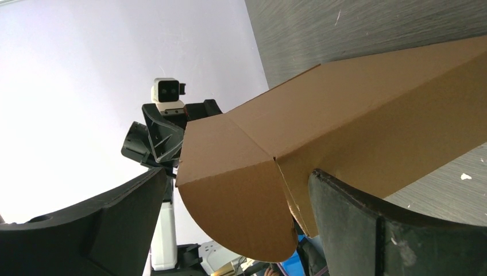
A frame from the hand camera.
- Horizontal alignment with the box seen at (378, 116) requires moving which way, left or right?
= right
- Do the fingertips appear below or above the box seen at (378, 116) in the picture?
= below
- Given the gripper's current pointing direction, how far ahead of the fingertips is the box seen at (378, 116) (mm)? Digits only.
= 22
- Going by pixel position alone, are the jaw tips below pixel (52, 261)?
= no
